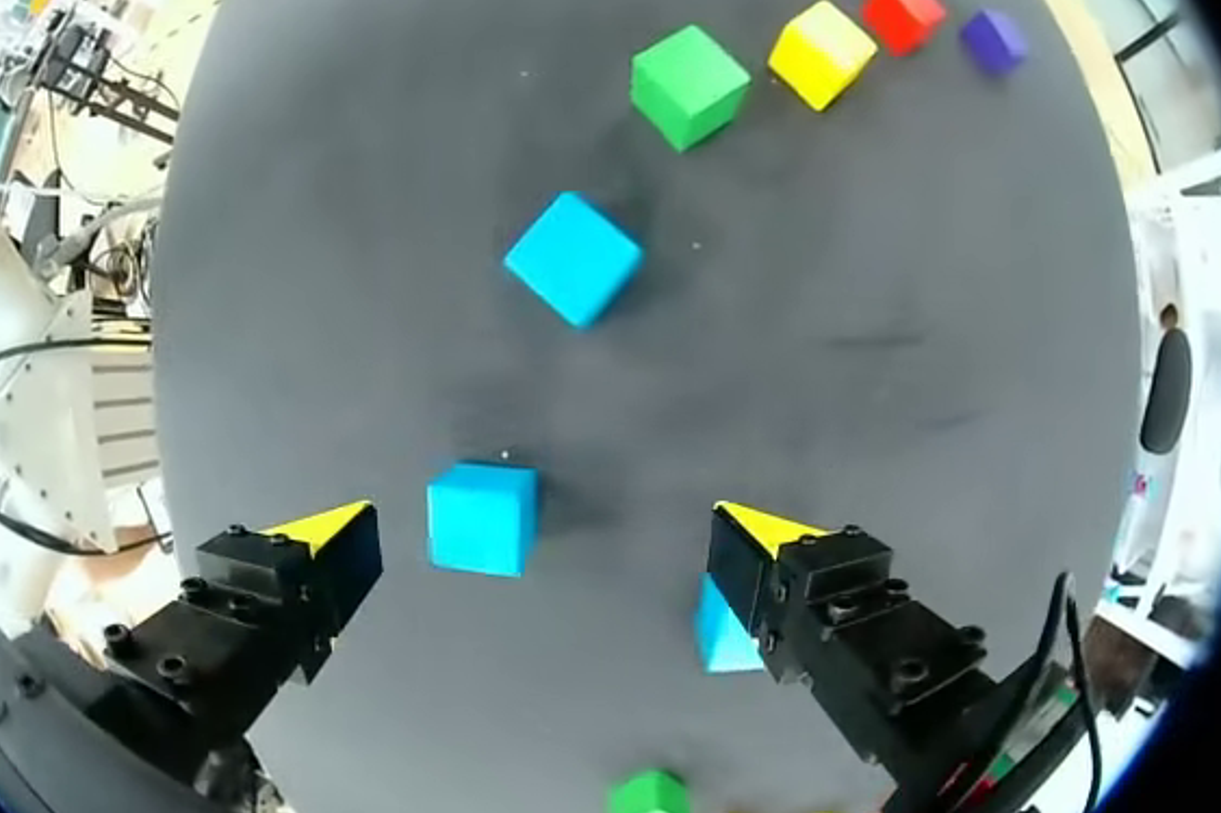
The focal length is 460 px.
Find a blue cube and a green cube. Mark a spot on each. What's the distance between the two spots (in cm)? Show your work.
Blue cube: at (573, 256), depth ≈ 13.1 cm
Green cube: at (688, 83), depth ≈ 12.6 cm
Gap in the image plane ≈ 7.0 cm
Depth gap = 13.1 - 12.6 = 0.5 cm
Total distance = √(gap in the image plane² + depth gap²) = √(7.0² + 0.5²) = 7.0 cm
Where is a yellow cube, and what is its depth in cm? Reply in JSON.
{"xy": [823, 50], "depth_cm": 12.1}
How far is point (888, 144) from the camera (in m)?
0.143
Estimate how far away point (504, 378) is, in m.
0.163
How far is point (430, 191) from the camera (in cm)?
16.7
